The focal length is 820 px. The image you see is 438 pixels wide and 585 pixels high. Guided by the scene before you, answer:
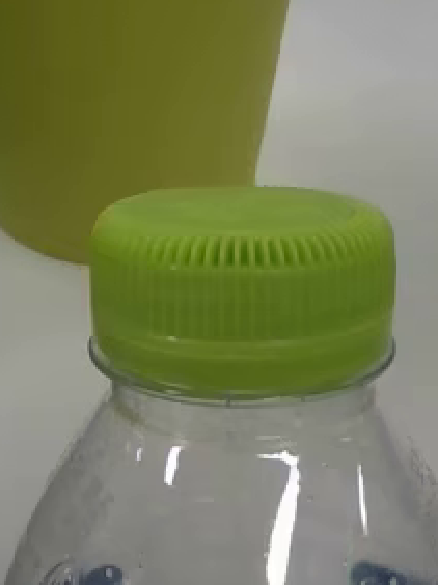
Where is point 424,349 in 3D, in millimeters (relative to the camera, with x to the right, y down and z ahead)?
(102, 28, 399)

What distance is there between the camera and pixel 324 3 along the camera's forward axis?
659 mm

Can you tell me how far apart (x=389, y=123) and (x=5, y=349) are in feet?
0.97

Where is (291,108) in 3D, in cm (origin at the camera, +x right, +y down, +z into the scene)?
(4.9, -12.1, 54.8)

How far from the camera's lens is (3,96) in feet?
1.19

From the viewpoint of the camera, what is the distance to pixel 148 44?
0.34 meters

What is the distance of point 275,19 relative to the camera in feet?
1.24

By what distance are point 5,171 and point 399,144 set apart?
0.831 ft

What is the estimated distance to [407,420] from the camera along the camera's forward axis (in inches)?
14.47

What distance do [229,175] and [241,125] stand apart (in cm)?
3.0

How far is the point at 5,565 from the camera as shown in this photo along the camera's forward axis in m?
0.31

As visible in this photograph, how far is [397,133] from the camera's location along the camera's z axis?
1.744ft

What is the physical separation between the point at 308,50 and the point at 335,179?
0.506 ft

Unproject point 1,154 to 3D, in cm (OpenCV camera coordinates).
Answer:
(-10.3, -6.5, 39.4)

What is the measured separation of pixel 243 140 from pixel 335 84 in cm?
18.3

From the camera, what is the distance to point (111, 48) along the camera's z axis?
33.4 centimetres

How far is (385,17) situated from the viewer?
647 millimetres
